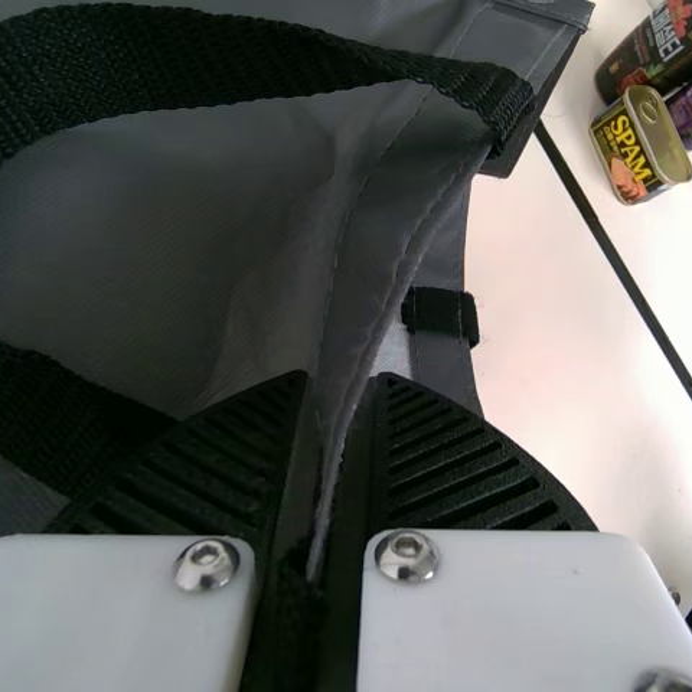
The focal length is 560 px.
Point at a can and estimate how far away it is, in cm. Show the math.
Location: (635, 136)
Edges: (618, 101), (660, 193)
Span in pixels = √((660 − 618)² + (193 − 101)²) = 101 px
True span ≈ 8.4 cm
Depth = focal length × true span / span in pixels = 560 × 8.4 / 101 = 46.6 cm
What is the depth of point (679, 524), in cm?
43.6
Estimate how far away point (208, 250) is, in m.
0.215
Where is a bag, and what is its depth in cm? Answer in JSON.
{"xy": [152, 253], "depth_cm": 20.4}
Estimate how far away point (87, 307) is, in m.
0.191
